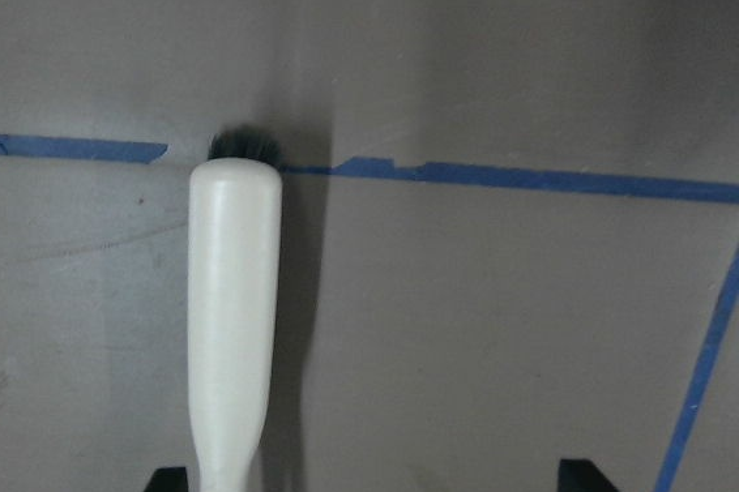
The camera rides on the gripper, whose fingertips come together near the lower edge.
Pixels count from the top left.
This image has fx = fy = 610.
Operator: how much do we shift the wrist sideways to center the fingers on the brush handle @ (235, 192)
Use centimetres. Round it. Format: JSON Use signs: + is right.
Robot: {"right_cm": -5}
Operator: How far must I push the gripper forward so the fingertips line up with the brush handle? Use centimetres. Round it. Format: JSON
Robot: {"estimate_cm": 13}
